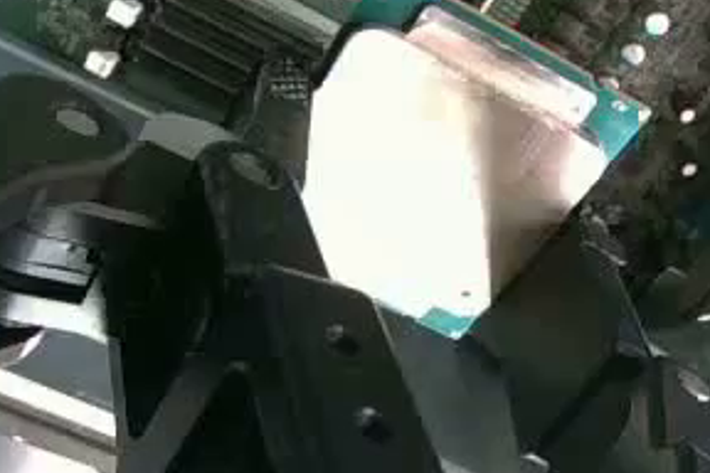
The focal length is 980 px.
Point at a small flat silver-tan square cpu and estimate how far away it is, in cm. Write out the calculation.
Location: (449, 176)
Edge pixels: (312, 93), (555, 228)
Size in pixels = √((555 - 312)² + (228 - 93)²) = 278 px
Real size ≈ 4.2 cm
Distance = focal length × real size / size in pixels = 980 × 4.2 / 278 = 14.8 cm
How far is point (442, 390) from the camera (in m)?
0.312
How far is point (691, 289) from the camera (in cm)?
35.2
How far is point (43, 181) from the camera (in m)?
0.093
